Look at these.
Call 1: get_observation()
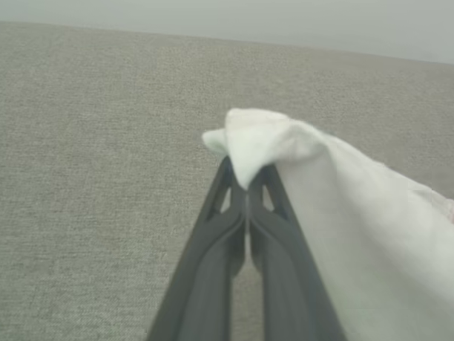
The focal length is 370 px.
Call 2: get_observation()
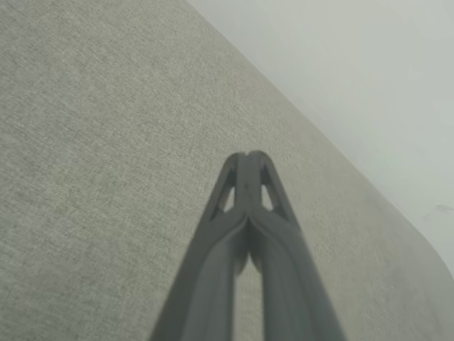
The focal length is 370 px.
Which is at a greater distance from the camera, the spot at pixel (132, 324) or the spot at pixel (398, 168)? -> The spot at pixel (398, 168).
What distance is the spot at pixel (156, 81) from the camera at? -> 27.4 centimetres.
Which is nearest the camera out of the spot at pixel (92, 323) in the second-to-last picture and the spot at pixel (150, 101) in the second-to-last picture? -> The spot at pixel (92, 323) in the second-to-last picture.
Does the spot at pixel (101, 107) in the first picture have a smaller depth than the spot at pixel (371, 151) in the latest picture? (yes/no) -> Yes.
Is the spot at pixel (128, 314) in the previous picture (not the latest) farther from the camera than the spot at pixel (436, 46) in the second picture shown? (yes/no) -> No.
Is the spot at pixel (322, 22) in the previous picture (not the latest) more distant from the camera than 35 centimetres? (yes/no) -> Yes.
